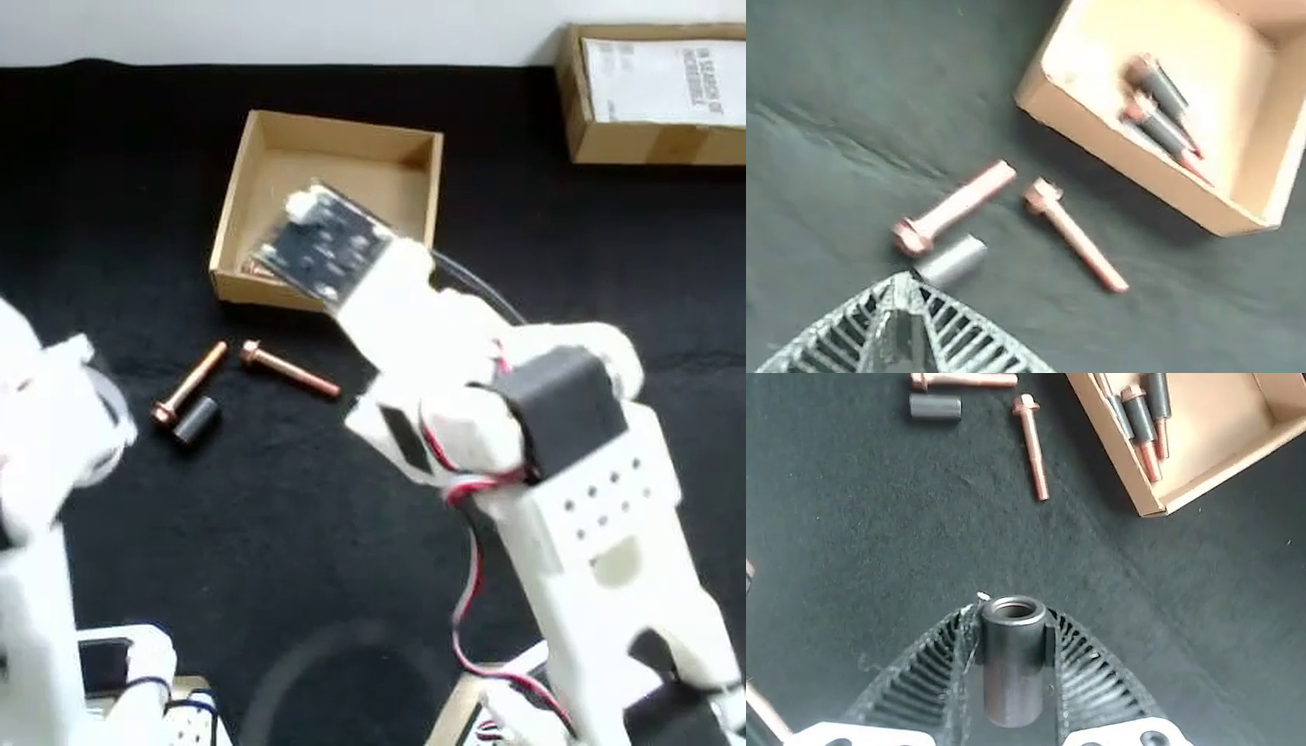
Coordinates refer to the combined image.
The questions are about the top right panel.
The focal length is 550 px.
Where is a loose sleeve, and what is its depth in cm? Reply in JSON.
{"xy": [952, 258], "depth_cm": 26.1}
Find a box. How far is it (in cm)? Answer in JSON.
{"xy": [1066, 106], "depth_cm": 27.0}
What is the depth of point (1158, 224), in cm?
31.3
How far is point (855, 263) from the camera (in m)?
0.26
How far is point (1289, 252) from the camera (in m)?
0.34
